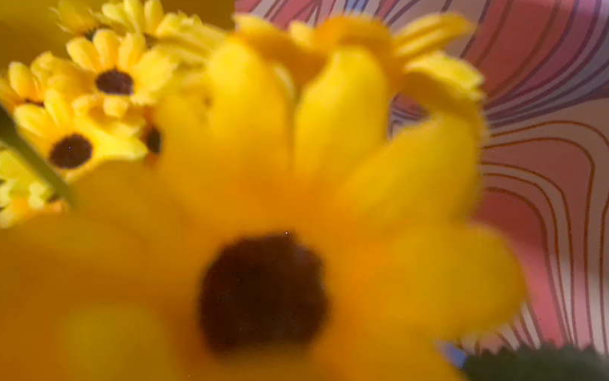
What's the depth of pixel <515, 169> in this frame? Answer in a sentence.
Pixel <515, 169> sits 17.0 inches from the camera.
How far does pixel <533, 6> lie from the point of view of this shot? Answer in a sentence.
As far as I can tell, pixel <533, 6> is 15.1 inches from the camera.
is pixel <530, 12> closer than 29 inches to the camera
yes
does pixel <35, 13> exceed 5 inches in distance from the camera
yes
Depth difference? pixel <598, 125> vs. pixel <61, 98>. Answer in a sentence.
Pixel <598, 125> is more remote from the camera than pixel <61, 98> by 8.9 inches.
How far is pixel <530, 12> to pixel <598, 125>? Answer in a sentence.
A string stretched from pixel <530, 12> to pixel <598, 125> would measure 3.8 inches.
